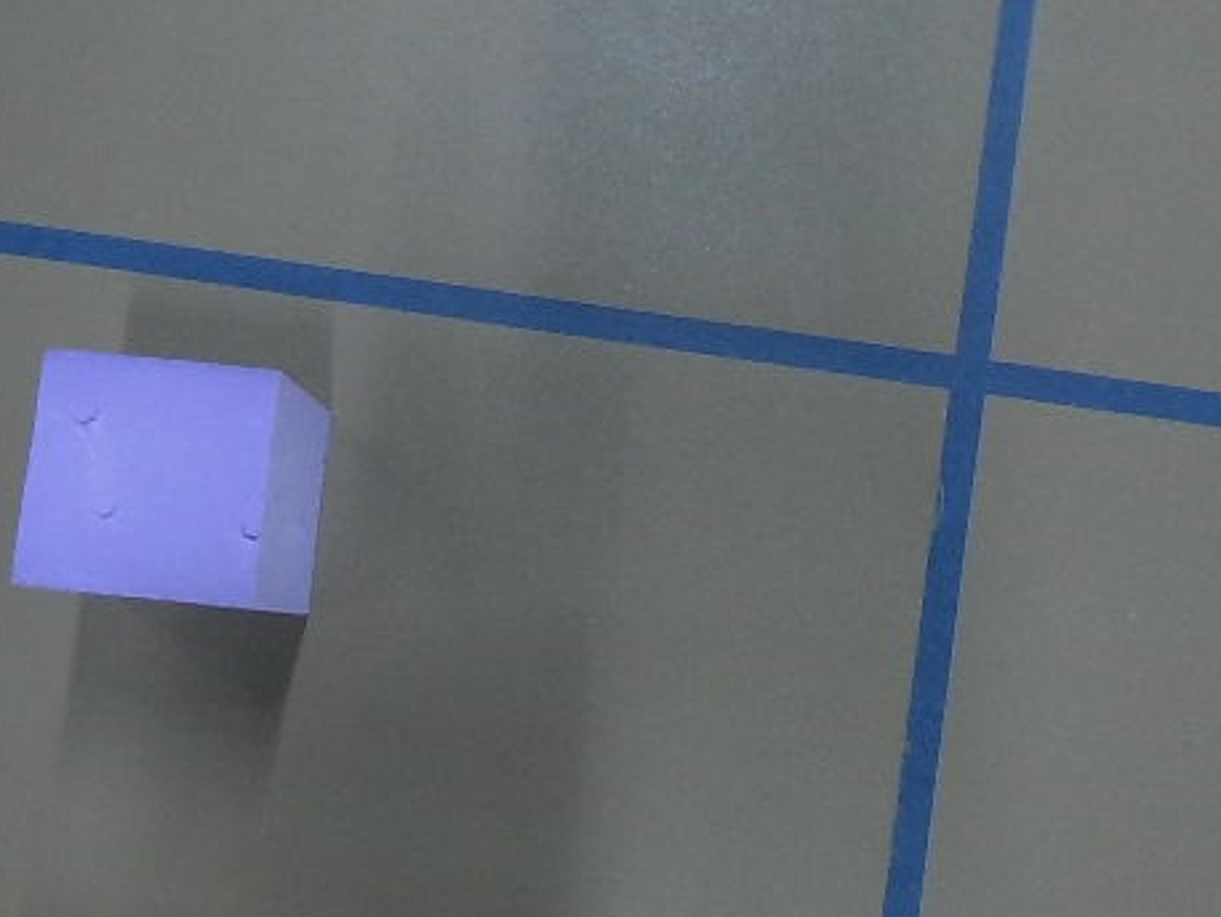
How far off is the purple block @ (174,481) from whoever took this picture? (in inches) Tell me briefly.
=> The camera is separated from the purple block @ (174,481) by 12.0 in.
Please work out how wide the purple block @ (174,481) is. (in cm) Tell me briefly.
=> From the image, the width of the purple block @ (174,481) is estimated at 7.7 cm.
